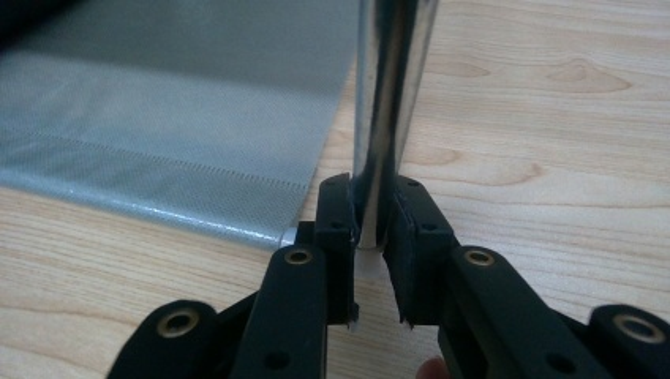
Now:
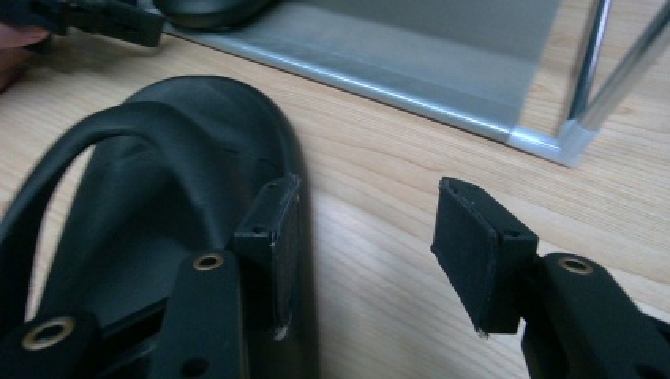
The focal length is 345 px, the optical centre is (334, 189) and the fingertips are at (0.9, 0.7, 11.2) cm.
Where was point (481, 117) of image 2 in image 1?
[242, 221]
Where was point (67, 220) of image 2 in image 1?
out of view
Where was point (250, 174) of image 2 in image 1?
out of view
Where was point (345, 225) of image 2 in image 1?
out of view
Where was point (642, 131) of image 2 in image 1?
[472, 188]
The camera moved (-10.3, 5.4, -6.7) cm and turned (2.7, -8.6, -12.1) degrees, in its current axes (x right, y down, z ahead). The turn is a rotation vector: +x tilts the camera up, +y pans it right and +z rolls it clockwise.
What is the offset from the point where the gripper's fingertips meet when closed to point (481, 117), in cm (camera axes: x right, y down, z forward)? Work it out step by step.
Same point in image 1: (242, 221)
Lens distortion: small
Corrected for the turn = (242, 221) rotated by (-2.7, 8.6, 12.1) degrees = (289, 222)
Shift in x = 289 - 481 = -192 px
Pixels from centre = 289 - 334 = -45 px
Depth = (focal length · move right - pixels from centre · move ahead) / shift = (345 · (-10.3) - (-45) · (-6.7)) / (-192) = (-3553.5 - 301.5) / (-192) = -3855 / (-192) = 20.1 cm
Right of the camera = (x - centre x) · depth / focal length = (481 - 334) · 20.1 / 345 = 8.6 cm
Down from the camera = (y - centre y) · depth / focal length = (117 - 189) · 20.1 / 345 = -4.2 cm
From the fingertips = (right, down, depth) - fingertips = (8.6, -4.2, 20.1) - (0.9, 0.7, 11.2) = (7.7, -4.9, 8.9) cm
Between the fingers? no
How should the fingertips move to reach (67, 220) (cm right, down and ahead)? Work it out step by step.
Same point in image 1: out of view, so can't triangulate
Estimated depth ≈ 16.3 cm
Right of the camera ≈ -12.8 cm
Down from the camera ≈ 1.5 cm
From the fingertips = (right, down, depth) - fingertips = (-12.8, 1.5, 16.3) - (0.9, 0.7, 11.2) = (-13.7, 0.8, 5.1) cm
Between the fingers? no
